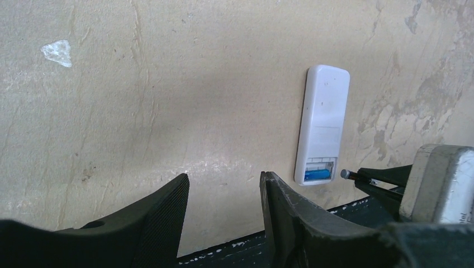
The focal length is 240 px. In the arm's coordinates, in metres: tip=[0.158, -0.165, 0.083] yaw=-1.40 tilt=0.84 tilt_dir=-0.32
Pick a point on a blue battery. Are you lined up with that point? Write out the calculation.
Blue battery: pixel (321, 174)
Going straight down, the gripper lands at: (191, 153)
Gap right in the picture ~ 0.150 m
Gap up in the picture ~ -0.036 m
Picture right, in the arm's axes = (cos(yaw), sin(yaw)) = (cos(-1.40), sin(-1.40)) = (0.170, -0.985)
Picture up, in the arm's axes = (-sin(yaw), cos(yaw)) = (0.985, 0.170)
Move = gap right * picture right + gap up * picture up = 0.150 * (0.170, -0.985) + (-0.036) * (0.985, 0.170) = (-0.010, -0.154) m
Target = tip + move = (0.158, -0.165) + (-0.010, -0.154) = (0.148, -0.319) m
Distance to move = sqrt((-0.010)**2 + (-0.154)**2) = 0.154 m
Lined up (within 0.02 m)? 0.154 >= 0.02, so no
